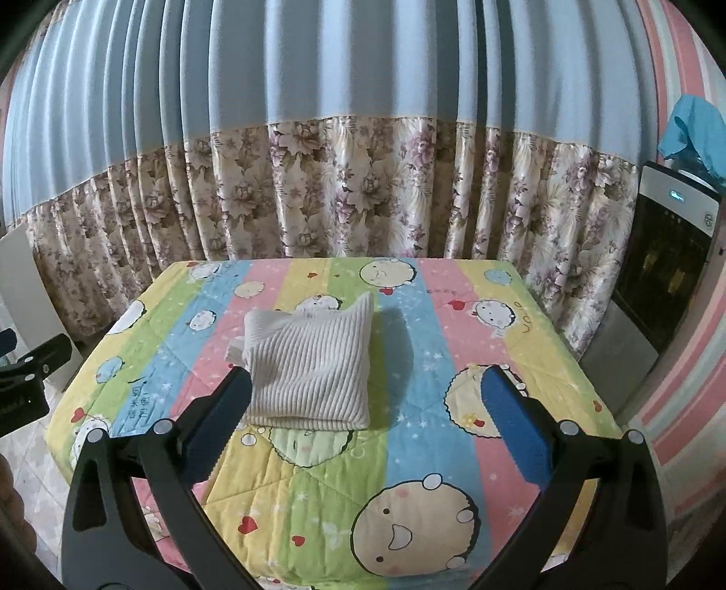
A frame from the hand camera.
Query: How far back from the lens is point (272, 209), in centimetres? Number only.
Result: 99.2
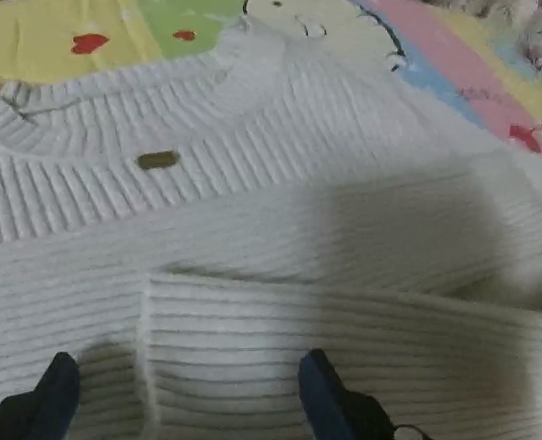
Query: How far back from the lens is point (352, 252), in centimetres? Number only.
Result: 17.7
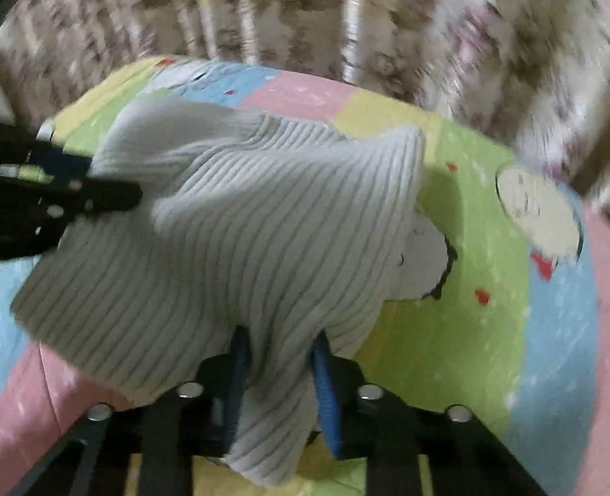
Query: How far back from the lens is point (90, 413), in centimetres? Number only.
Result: 5.6
